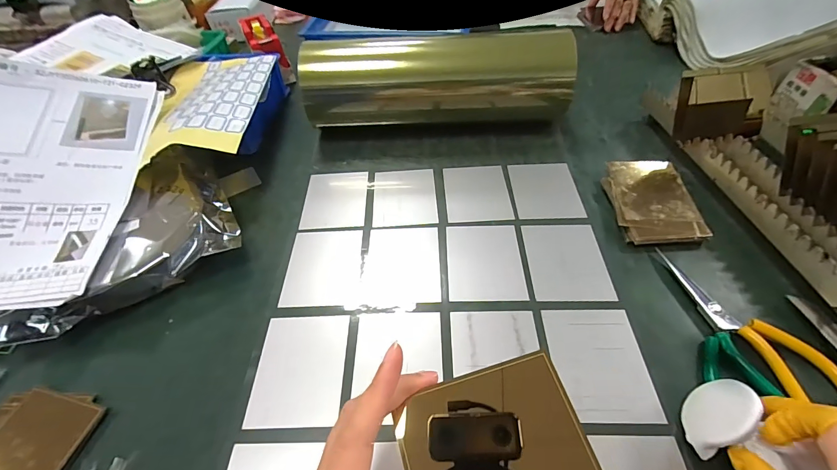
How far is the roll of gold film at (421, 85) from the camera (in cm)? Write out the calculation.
Opposite edges: (297, 83), (578, 70)
Actual size ≈ 40.9 cm
Size in the image = sqrt((578 - 297)^2 + (83 - 70)^2) = 281 px
Focal length ≈ 360 px
Distance from the camera = focal length * actual size / size in the image = 360 * 40.9 / 281 = 52.4 cm
